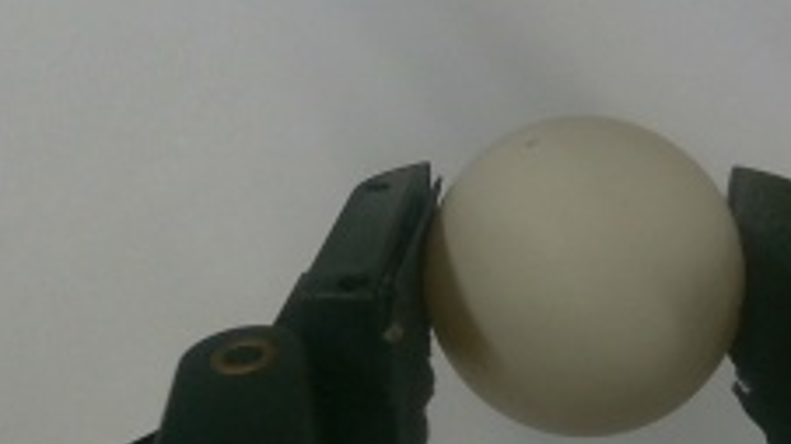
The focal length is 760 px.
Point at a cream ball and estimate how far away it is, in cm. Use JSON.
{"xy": [579, 274], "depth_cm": 8.2}
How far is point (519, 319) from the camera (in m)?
0.084
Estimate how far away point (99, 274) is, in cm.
24.9
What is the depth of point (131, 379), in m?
0.240
